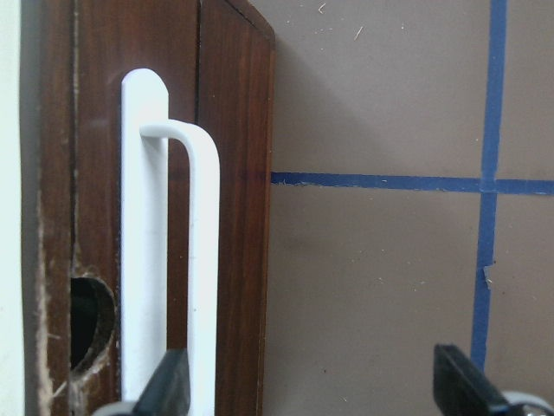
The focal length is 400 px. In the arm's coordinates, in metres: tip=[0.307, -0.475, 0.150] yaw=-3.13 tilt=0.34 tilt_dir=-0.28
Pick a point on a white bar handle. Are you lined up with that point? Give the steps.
White bar handle: pixel (143, 347)
Going straight down, the gripper lands at: (361, 283)
Gap right in the picture ≈ -0.069 m
Gap up in the picture ≈ 0.002 m
Picture right, in the arm's axes = (cos(yaw), sin(yaw)) = (cos(-3.13), sin(-3.13)) = (-1.000, -0.012)
Picture up, in the arm's axes = (-sin(yaw), cos(yaw)) = (0.012, -1.000)
Move = gap right × picture right + gap up × picture up = -0.069 × (-1.000, -0.012) + 0.002 × (0.012, -1.000) = (0.069, -0.001) m
Goal = tip + move = (0.307, -0.475) + (0.069, -0.001) = (0.376, -0.476) m
Length of the move = √(0.069² + (-0.001)²) = 0.069 m
Lined up (within 0.02 m)? 0.069 ≥ 0.02, so no
